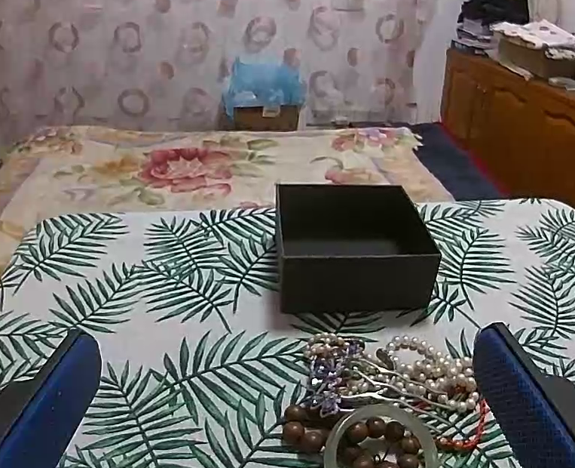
- the point at (x=344, y=170) vs the point at (x=221, y=120) farther: point at (x=221, y=120)
- the point at (x=233, y=121) distance to camera (meters): 2.06
- nearer the camera, the point at (x=175, y=84) or the point at (x=38, y=420): point at (x=38, y=420)
- line length the point at (x=221, y=120) to the point at (x=344, y=170) (meters): 1.06
- the point at (x=243, y=49)/the point at (x=536, y=167) closer to camera: point at (x=536, y=167)
